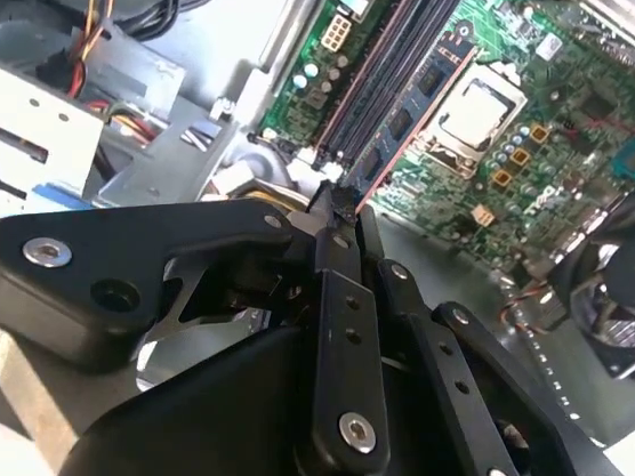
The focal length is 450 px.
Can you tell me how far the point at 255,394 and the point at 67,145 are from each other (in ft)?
0.453

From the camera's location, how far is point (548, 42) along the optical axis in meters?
0.274

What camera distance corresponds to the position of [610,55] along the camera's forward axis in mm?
248

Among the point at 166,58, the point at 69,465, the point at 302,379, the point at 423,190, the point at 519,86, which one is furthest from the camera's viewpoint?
the point at 423,190

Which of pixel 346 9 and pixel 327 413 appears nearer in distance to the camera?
pixel 327 413

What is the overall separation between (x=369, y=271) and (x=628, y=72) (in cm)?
23.5

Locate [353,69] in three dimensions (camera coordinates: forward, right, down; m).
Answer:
(0.283, 0.023, -0.106)

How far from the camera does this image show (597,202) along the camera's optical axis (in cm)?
32.3

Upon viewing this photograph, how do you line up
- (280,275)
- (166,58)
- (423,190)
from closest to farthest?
(280,275) → (166,58) → (423,190)

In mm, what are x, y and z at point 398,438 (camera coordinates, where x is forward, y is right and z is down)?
(74, 13, 33)

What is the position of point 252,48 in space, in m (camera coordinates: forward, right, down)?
(0.298, -0.042, -0.125)

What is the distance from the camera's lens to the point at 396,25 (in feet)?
0.872

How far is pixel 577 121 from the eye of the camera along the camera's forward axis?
11.71 inches

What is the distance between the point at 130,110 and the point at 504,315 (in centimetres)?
27.6

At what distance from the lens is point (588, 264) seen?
10.86 inches

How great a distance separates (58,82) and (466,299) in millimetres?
275

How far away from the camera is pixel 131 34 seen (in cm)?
26.8

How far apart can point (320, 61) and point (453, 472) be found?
0.262 metres

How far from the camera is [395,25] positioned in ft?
0.871

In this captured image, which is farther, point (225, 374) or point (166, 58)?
point (166, 58)

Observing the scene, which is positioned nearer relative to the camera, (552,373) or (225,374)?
(225,374)

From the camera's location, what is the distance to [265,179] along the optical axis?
33.9 cm

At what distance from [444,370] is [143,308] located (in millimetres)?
55
